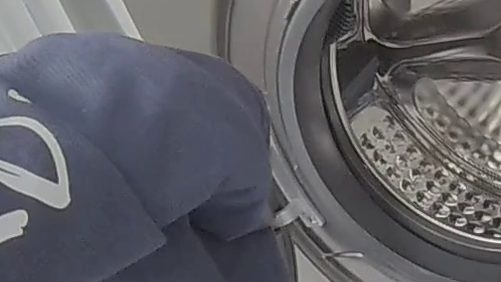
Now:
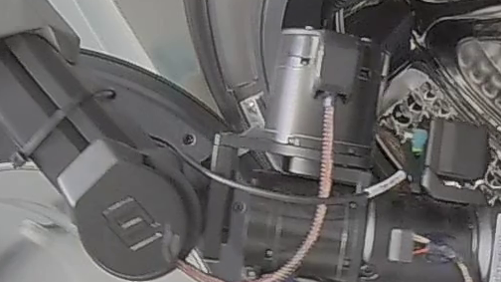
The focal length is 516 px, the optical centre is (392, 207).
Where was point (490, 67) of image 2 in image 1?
[442, 103]
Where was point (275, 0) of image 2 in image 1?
[297, 27]
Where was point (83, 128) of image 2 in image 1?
moved
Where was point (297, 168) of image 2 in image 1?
moved
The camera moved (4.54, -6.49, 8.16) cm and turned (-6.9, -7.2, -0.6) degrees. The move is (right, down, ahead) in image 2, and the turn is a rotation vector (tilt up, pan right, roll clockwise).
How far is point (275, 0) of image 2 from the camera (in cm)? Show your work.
Same point in image 1: (297, 27)
Lens distortion: too large to triangulate
Estimated depth ≈ 29.7 cm
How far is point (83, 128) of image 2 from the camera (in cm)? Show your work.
Same point in image 1: it moved, so can't triangulate
Estimated depth ≈ 21.2 cm
